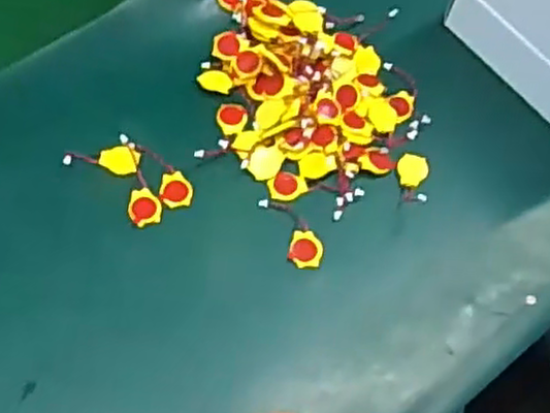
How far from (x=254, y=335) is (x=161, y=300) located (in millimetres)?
60

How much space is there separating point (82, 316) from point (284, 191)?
0.486 ft

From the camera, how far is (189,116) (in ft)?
1.645

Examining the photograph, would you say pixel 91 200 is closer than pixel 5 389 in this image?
No

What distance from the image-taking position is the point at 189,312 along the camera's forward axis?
17.54 inches

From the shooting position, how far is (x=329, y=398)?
42.2 centimetres

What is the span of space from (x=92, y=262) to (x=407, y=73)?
0.258 metres

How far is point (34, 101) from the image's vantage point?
48.7 centimetres

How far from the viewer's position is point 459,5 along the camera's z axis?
54.8cm

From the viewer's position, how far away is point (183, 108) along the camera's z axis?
504mm

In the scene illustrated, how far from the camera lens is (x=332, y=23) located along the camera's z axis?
550 millimetres

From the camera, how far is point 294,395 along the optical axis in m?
0.425

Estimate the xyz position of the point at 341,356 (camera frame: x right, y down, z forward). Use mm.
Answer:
(39, 89, 433)

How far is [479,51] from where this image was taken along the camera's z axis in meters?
0.555

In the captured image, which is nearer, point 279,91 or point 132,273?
point 132,273

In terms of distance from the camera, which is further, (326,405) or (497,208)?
(497,208)

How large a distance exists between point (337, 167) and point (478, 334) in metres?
0.138

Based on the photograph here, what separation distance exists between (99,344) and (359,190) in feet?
0.625

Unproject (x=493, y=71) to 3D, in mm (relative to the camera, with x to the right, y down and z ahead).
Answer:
(159, -97, 556)

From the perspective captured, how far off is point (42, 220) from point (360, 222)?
198mm

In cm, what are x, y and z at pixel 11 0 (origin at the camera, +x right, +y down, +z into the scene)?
(-19.4, -15.0, 56.0)
